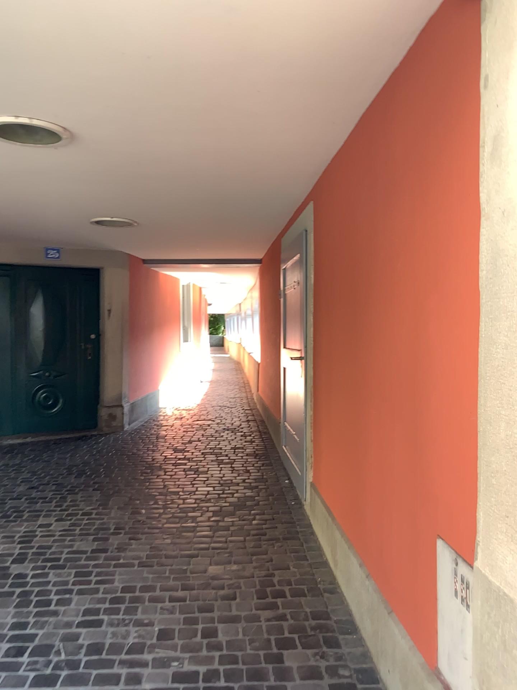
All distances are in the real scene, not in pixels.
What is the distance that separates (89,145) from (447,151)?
1.83 metres

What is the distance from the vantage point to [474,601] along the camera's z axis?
1342mm

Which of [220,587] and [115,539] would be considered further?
[115,539]

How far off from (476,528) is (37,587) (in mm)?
2280

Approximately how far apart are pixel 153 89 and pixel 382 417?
1506mm

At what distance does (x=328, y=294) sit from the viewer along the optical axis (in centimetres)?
316

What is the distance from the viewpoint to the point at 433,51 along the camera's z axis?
164 cm

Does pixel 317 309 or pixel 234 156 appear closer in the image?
pixel 234 156

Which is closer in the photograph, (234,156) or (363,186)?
(363,186)

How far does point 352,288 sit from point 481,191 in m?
1.37

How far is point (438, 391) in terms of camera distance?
5.38 feet

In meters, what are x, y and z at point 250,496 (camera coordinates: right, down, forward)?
(-0.07, 1.11, 4.15)

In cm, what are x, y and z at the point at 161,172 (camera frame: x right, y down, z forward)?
(-56, -97, 327)

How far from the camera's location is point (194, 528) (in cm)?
352

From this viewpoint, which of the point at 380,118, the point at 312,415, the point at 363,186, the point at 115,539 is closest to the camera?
the point at 380,118

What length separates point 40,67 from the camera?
195cm

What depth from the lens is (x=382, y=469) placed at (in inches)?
86.4

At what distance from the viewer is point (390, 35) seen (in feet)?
5.78

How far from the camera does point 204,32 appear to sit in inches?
67.8

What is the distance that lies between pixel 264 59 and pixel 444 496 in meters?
1.49

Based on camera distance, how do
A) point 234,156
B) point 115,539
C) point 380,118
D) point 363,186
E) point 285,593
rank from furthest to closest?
point 115,539 → point 234,156 → point 285,593 → point 363,186 → point 380,118

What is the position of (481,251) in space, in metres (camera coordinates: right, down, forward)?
(0.50, -0.21, 1.29)

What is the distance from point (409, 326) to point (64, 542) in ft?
8.11
